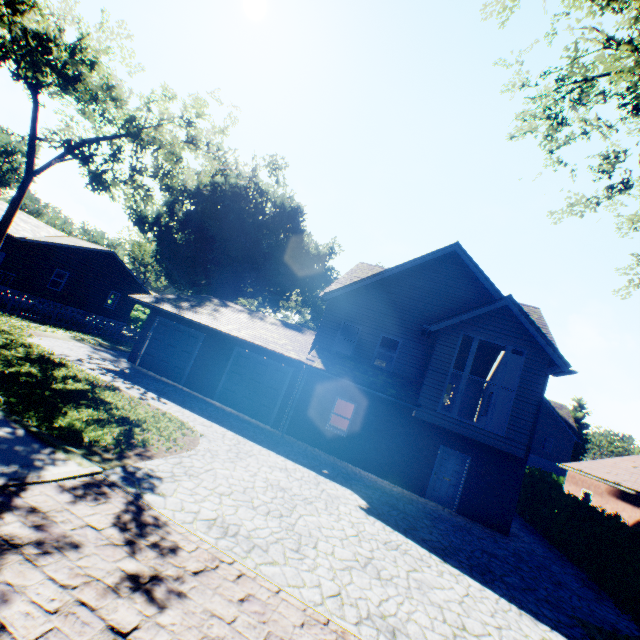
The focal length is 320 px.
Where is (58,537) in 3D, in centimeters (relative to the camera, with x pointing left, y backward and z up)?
(334, -408, -277)

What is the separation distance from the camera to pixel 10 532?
12.8 ft

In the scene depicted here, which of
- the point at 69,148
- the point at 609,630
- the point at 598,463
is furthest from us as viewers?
the point at 598,463

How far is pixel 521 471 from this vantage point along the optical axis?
12.8 m

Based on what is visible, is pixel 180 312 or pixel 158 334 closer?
pixel 180 312

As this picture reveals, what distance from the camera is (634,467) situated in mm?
16844

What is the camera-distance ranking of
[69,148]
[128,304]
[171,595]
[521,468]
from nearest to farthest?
[171,595] → [521,468] → [69,148] → [128,304]

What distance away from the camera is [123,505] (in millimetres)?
5301

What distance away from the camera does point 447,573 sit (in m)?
7.37

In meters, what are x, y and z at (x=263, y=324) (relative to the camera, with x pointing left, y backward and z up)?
(3.46, -19.61, -0.28)

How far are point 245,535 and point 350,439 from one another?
30.4ft

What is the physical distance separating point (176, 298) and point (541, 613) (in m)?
20.8

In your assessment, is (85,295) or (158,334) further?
(85,295)

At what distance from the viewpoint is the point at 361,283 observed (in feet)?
52.0

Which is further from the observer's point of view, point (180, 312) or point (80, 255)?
point (80, 255)

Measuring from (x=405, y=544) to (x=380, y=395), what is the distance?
19.2ft

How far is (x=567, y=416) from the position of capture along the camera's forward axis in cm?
4141

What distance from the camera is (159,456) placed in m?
7.68

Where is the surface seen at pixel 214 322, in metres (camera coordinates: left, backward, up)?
(5.61, -17.02, -0.13)

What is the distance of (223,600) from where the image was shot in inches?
163

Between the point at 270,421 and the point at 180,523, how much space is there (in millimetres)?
10270

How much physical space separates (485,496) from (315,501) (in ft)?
27.1

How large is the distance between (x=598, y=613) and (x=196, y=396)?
15931 millimetres
